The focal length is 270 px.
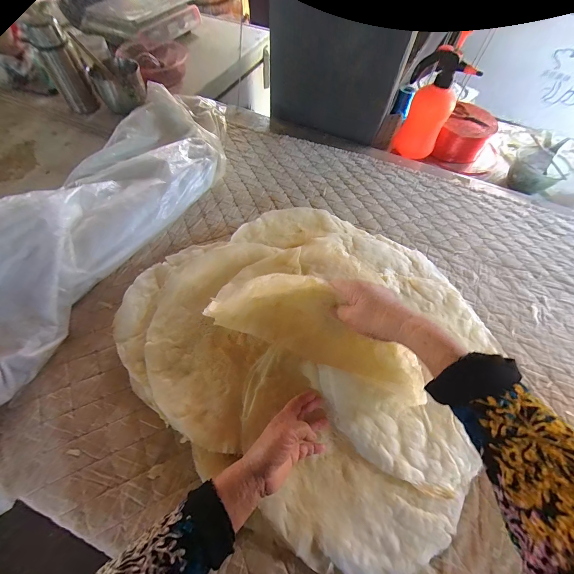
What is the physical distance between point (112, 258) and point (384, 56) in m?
0.934

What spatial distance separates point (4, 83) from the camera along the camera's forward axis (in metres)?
0.932

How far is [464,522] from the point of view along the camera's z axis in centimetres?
40.8

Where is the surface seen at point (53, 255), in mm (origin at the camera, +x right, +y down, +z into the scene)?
(-398, -53, 458)

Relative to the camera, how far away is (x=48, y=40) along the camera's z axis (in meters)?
0.711

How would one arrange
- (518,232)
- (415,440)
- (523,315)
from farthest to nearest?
1. (518,232)
2. (523,315)
3. (415,440)

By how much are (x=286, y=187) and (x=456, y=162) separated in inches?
25.41

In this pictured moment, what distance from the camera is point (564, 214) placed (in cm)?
74.5

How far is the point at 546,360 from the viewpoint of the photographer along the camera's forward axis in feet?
1.770

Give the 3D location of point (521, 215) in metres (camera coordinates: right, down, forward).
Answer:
(0.637, -0.194, 0.729)

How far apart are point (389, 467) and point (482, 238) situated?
0.589 meters

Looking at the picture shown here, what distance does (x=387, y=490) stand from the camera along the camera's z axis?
40.7cm

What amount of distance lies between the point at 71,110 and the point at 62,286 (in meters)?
0.653

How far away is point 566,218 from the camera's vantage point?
734 mm

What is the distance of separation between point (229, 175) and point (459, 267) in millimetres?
637

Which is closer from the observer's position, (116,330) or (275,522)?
(275,522)

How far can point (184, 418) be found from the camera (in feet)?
1.345

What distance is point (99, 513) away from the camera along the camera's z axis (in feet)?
1.233

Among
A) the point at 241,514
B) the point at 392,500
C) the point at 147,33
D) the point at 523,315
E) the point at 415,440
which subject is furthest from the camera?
the point at 147,33

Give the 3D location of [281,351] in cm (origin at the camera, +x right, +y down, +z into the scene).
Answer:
(-0.9, 11.3, 47.2)

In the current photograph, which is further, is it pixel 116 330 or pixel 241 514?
pixel 116 330

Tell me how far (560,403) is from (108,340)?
84.9 centimetres

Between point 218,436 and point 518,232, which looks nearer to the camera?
point 218,436
